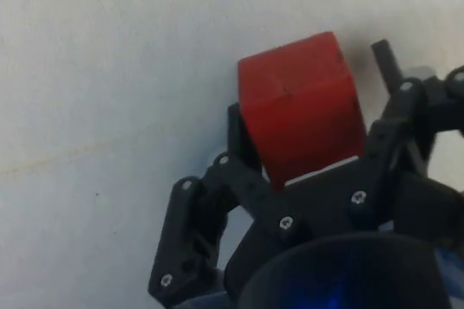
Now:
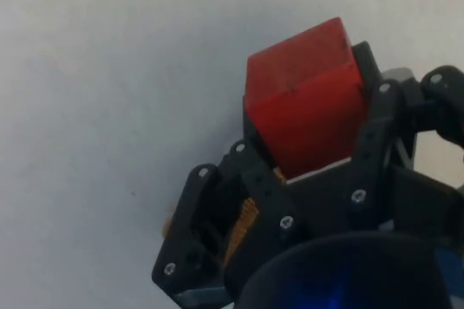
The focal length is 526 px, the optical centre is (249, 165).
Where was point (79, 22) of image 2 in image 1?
[75, 273]
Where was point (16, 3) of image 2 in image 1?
[4, 259]
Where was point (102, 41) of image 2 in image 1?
[100, 288]
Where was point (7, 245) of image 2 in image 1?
out of view
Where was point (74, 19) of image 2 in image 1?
[69, 271]
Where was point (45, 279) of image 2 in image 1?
out of view
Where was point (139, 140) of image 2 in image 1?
out of view
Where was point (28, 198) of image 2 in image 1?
out of view
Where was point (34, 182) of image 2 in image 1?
out of view
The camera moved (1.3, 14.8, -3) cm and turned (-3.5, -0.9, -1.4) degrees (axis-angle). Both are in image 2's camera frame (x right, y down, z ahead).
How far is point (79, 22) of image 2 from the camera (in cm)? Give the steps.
In image 1: (75, 273)
Lens distortion: small
With the camera's turn undone = (75, 273) rotated by (3.5, 0.9, 1.4) degrees = (84, 235)
Disparity in y = 235 - 22 = 213 px
Pixels from centre = 235 - 165 = 70 px
Depth = (focal length * move down - pixels from centre * move ahead) / disparity = (526 * 14.8 - 70 * (-3)) / 213 = (7784.8 - (-210)) / 213 = 7994.8 / 213 = 37.5 cm
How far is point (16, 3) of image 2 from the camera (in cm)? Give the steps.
In image 1: (4, 259)
Lens distortion: small
With the camera's turn undone = (4, 259) rotated by (3.5, 0.9, 1.4) degrees = (14, 220)
Disparity in y = 220 - 3 = 217 px
Pixels from centre = 220 - 165 = 55 px
Depth = (focal length * move down - pixels from centre * move ahead) / disparity = (526 * 14.8 - 55 * (-3)) / 217 = (7784.8 - (-165)) / 217 = 7949.8 / 217 = 36.6 cm
